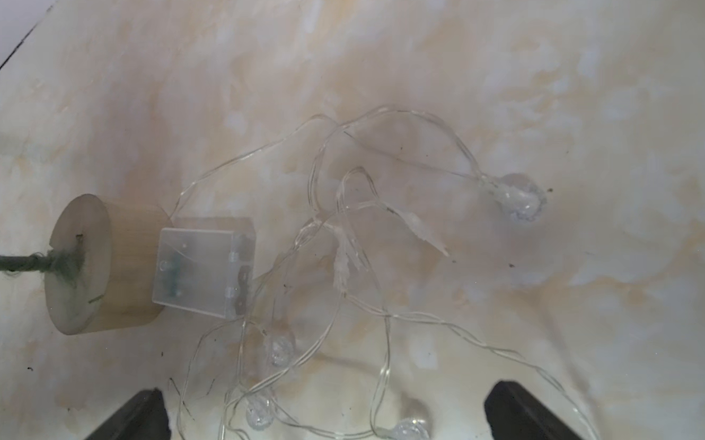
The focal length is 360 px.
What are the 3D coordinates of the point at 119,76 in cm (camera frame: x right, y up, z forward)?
(-24.1, 13.9, 34.7)

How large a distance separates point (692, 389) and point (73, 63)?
0.578 m

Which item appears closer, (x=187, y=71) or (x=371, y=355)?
(x=371, y=355)

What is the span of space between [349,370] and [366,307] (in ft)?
0.109

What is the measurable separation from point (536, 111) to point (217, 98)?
0.733 ft

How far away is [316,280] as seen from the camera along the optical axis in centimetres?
21.2

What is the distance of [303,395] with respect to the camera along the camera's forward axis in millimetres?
207

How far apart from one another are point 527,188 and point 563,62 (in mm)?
56

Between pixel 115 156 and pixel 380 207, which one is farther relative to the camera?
pixel 115 156

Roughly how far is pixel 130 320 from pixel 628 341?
11.64 inches

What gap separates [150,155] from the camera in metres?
0.305

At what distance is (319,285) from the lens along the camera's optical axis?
0.691 feet

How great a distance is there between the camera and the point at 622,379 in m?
0.146

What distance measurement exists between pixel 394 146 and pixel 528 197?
7.1 cm

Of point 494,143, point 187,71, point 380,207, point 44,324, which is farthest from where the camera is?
point 44,324

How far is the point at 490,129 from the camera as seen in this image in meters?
0.178

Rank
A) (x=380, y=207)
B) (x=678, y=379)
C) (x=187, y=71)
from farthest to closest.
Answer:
(x=187, y=71) > (x=380, y=207) > (x=678, y=379)

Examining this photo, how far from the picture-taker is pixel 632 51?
15.6 centimetres

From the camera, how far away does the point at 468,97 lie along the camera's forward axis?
18.5 cm

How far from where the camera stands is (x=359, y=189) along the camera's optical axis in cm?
20.6

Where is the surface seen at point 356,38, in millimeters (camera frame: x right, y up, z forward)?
(2, 106, 220)

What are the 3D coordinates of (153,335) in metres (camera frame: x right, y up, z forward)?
(-0.157, -0.085, 0.273)

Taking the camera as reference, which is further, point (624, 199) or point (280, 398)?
point (280, 398)
